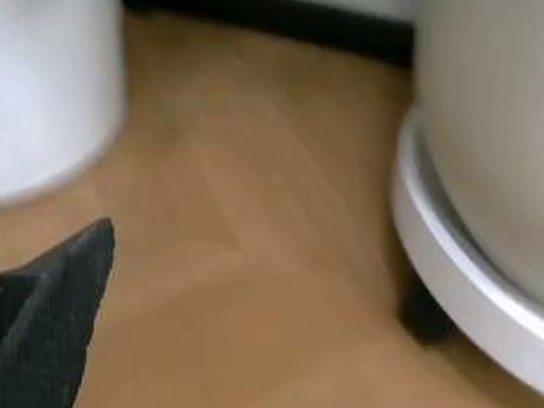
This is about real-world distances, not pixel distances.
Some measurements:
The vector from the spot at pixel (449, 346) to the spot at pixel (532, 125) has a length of 8.3 inches.
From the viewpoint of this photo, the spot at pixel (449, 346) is 20.3 inches away.
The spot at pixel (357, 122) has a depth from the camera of 29.7 inches.
